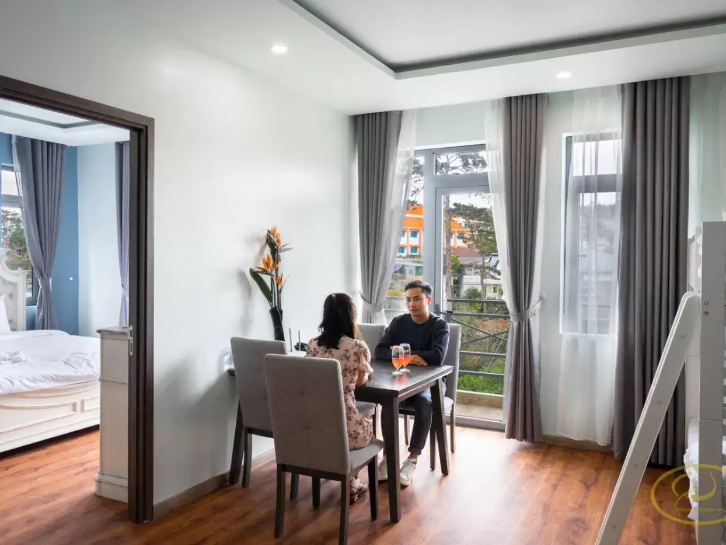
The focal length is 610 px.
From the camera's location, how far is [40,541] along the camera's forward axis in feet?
9.42

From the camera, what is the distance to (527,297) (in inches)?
175

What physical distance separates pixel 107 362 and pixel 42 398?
1163 mm

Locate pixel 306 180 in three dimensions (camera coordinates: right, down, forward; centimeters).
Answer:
(-41, -68, 451)

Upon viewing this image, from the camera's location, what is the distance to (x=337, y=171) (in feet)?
16.1

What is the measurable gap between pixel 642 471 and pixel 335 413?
1253 millimetres

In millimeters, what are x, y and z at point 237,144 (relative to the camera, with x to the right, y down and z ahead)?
(-771, -783, 3759)

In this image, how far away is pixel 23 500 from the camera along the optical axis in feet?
11.0

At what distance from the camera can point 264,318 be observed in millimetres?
4065

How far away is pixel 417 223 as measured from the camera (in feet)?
17.0

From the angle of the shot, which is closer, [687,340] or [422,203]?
[687,340]

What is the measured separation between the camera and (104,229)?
6.32 meters

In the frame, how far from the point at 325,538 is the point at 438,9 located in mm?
2679

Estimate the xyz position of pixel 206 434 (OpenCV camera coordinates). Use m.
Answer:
(-0.91, 0.94, 3.57)

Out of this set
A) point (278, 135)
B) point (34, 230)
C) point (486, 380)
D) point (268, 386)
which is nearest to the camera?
point (268, 386)

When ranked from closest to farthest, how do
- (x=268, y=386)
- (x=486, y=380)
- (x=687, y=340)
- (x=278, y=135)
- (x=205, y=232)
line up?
(x=687, y=340) → (x=268, y=386) → (x=205, y=232) → (x=278, y=135) → (x=486, y=380)

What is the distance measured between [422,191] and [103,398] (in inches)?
116

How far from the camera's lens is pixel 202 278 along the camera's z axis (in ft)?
11.5

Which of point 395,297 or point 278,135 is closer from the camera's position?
point 278,135

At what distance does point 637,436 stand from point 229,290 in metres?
2.38

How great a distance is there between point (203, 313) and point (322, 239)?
1.43 meters

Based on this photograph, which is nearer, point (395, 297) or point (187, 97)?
point (187, 97)

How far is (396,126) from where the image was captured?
4.92 metres
